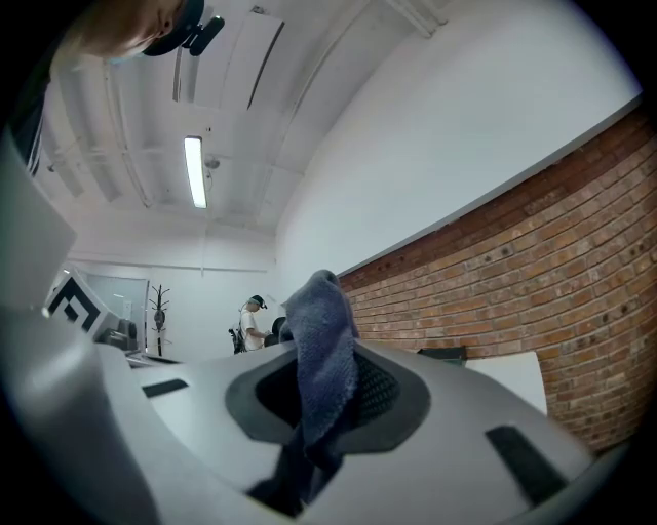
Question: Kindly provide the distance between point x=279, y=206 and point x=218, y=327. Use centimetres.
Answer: About 247.9 centimetres.

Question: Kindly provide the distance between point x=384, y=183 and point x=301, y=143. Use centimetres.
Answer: About 149.3 centimetres.

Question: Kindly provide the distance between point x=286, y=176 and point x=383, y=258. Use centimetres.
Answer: About 200.0 centimetres.

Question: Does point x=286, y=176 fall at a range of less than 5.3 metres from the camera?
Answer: yep

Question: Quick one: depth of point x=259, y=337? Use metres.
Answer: I'd estimate 1.761 metres.

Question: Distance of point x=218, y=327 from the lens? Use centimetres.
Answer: Looks like 224.6 centimetres.

